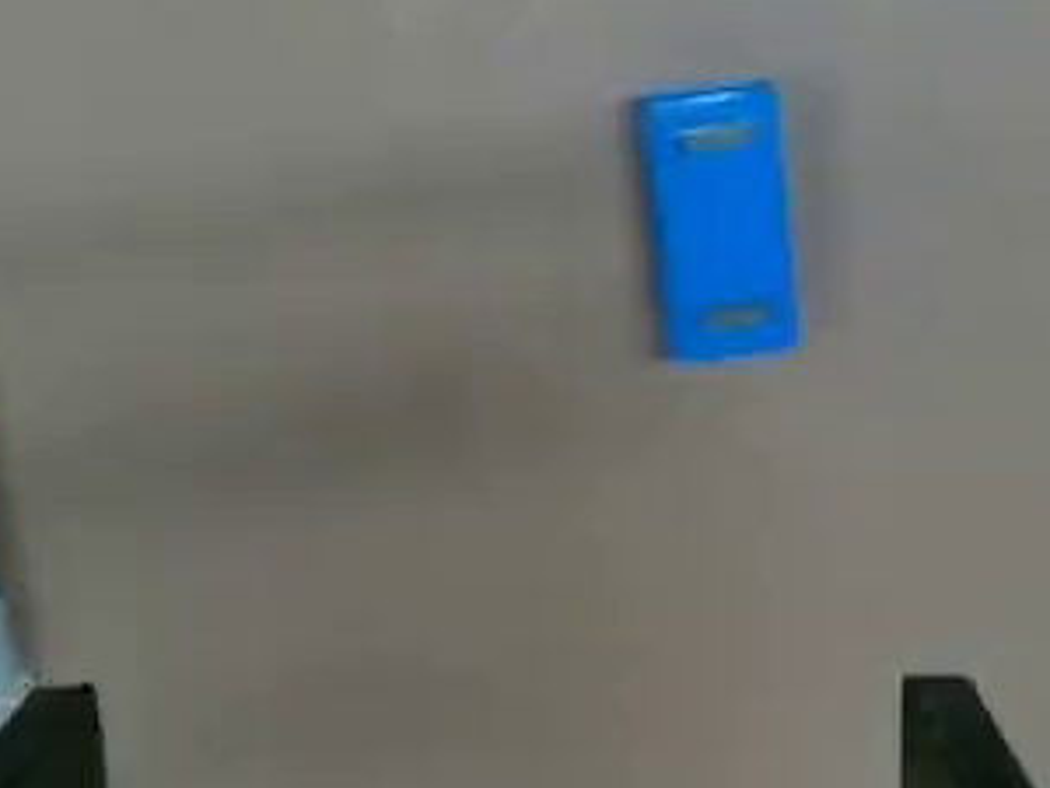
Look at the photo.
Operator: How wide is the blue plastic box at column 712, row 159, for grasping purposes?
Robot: ~51 mm.
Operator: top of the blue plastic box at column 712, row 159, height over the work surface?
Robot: ~31 mm.
